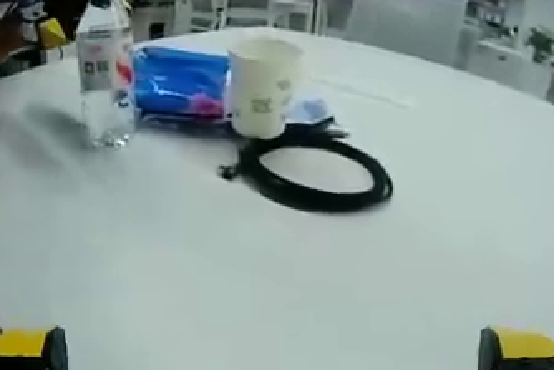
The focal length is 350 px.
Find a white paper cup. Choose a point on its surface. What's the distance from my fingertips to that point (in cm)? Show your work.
Where the fingertips would meet: pixel (292, 323), depth ~ 12.8 cm
White paper cup: pixel (264, 63), depth ~ 28.8 cm
Ahead = object depth - fingertip depth = 28.8 - 12.8 = 16.0 cm
Right of the fingertips ~ -1.0 cm
Down from the fingertips ~ -15.3 cm
Straight-line distance = sqrt(ahead**2 + right**2 + down**2) = sqrt(16.0**2 + (-1.0)**2 + (-15.3)**2) = 22.2 cm
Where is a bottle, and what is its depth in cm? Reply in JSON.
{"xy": [103, 37], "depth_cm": 29.2}
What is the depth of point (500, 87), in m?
0.93
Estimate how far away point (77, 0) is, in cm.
33.8
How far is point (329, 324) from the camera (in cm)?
18.3
